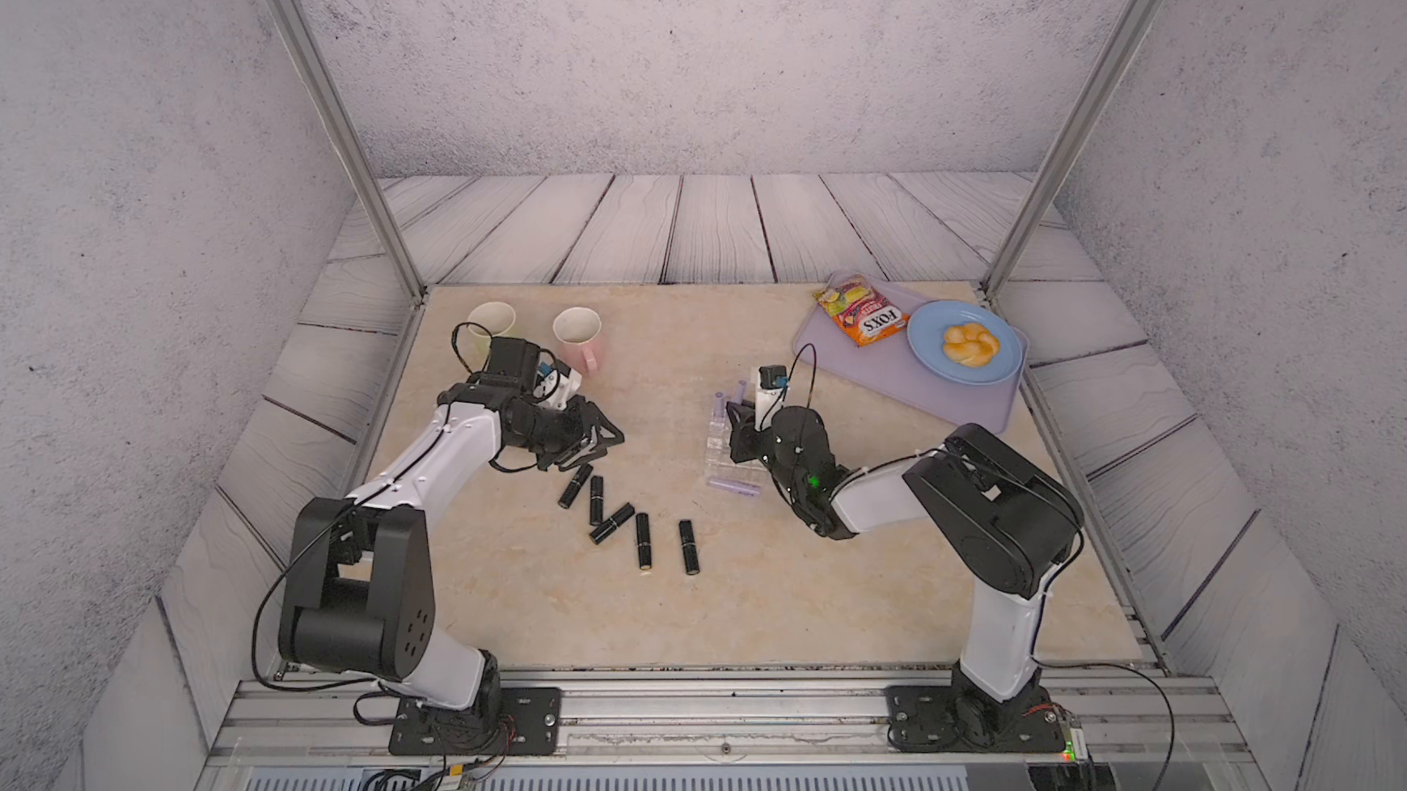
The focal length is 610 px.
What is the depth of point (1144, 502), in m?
0.886
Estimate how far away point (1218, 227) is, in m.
0.759
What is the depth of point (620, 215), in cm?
114.4
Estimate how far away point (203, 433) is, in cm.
70.8
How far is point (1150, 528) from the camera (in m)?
0.875
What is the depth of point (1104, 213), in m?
0.959
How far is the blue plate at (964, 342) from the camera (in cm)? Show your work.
Opposite edges: (906, 332), (1023, 352)
Physical size ≈ 20.3 cm
Size in the image = √((1023 - 906)² + (352 - 332)²) = 119 px
Depth = focal length × physical size / size in the image = 610 × 20.3 / 119 = 104.1 cm
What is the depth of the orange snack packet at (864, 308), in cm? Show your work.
Opposite edges: (841, 280), (888, 336)
Physical size ≈ 14.1 cm
Size in the image = √((888 - 841)² + (336 - 280)²) = 73 px
Depth = focal length × physical size / size in the image = 610 × 14.1 / 73 = 117.8 cm
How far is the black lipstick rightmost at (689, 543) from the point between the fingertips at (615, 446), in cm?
17.8
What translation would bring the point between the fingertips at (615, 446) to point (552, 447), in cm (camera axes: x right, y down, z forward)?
-7.2, -1.6, -9.0
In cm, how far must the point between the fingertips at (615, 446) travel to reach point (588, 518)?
13.6
